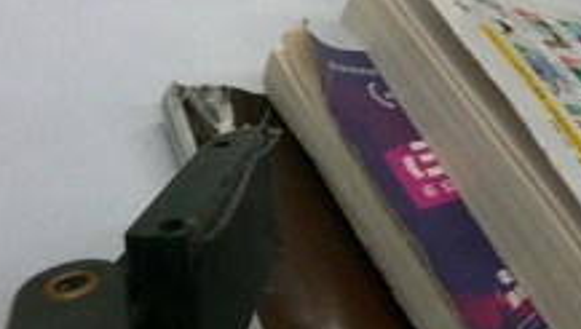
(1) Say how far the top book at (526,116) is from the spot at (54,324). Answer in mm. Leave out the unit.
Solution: 155
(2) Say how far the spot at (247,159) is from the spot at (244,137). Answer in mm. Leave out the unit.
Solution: 8
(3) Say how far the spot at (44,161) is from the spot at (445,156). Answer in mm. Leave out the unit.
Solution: 127
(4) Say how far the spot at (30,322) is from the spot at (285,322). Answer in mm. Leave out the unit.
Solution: 102
